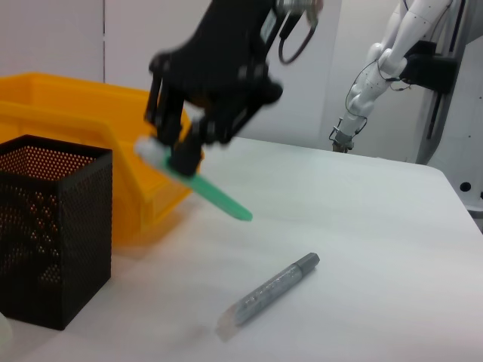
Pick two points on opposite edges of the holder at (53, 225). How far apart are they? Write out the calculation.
Real span ≈ 13.5 cm
Opposite edges: (56, 140), (56, 329)
Apparent span = 329 − 140 = 189 px
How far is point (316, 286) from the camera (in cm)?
39.2
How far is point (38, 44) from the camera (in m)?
0.82
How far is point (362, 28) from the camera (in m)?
2.30
